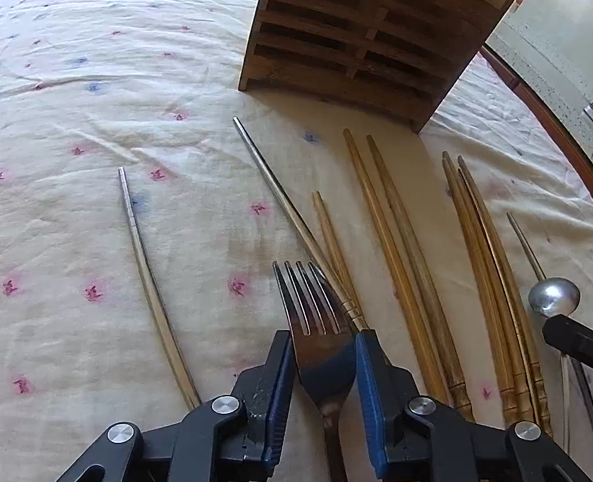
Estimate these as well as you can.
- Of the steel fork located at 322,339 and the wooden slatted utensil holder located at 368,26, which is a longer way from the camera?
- The wooden slatted utensil holder, it's more distant.
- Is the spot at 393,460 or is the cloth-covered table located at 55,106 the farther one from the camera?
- Looks like the cloth-covered table located at 55,106.
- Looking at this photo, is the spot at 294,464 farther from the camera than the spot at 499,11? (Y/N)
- N
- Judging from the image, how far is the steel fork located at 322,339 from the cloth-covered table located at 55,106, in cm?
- About 19.5 cm apart.
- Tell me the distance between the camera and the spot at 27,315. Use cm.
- Estimated at 10.2 cm.
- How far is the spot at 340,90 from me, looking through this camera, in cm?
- The camera is 22.1 cm from the spot at 340,90.
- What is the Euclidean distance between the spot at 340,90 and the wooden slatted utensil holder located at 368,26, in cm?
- They're about 5.1 cm apart.
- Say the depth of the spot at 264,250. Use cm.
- 15.1 cm or so.
